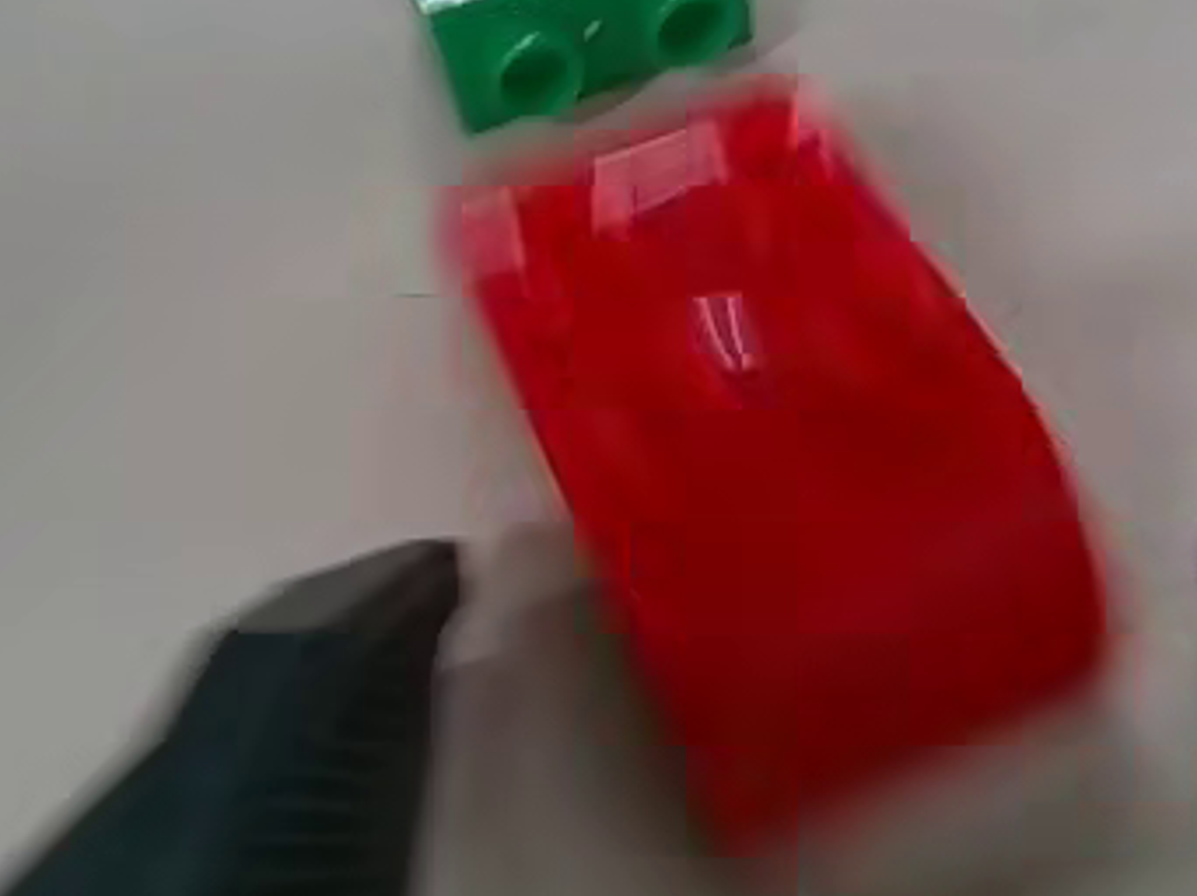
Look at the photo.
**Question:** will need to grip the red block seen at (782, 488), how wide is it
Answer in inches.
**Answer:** I'd estimate 1.2 in.

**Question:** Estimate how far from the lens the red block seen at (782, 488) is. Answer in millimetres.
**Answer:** Estimated at 90 mm.

